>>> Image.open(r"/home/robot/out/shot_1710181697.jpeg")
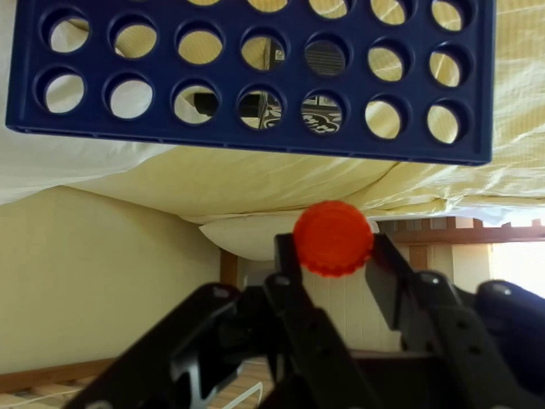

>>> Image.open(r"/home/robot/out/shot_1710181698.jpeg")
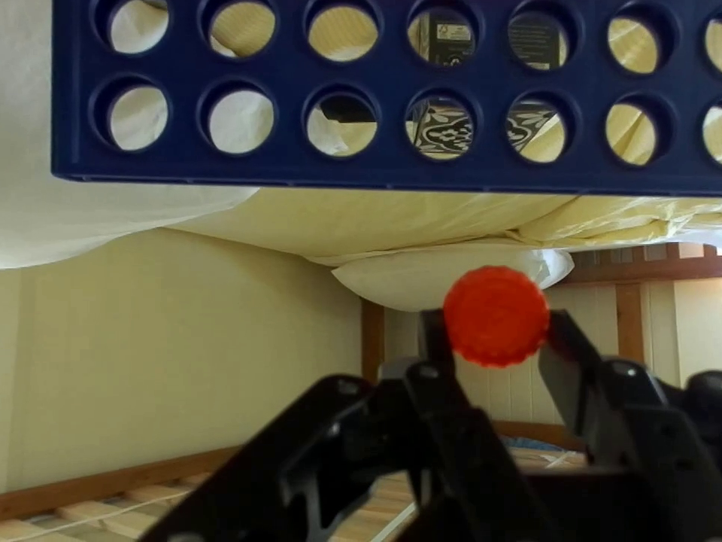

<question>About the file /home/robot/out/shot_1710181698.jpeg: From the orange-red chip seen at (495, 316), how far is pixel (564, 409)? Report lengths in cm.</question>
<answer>3 centimeters</answer>
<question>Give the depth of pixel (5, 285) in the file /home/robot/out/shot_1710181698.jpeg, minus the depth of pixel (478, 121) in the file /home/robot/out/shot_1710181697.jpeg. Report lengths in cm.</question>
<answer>107 centimeters</answer>
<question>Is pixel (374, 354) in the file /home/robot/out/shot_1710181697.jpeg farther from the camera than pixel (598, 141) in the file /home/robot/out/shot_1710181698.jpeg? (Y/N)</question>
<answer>N</answer>
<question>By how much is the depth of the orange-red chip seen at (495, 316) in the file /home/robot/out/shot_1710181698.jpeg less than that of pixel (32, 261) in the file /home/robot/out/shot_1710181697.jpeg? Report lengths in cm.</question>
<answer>125 centimeters</answer>
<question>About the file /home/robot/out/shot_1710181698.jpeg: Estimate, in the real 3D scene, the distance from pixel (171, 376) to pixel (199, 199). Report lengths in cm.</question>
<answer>113 centimeters</answer>
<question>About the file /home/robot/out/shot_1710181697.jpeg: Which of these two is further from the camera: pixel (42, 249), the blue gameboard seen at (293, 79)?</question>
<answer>pixel (42, 249)</answer>
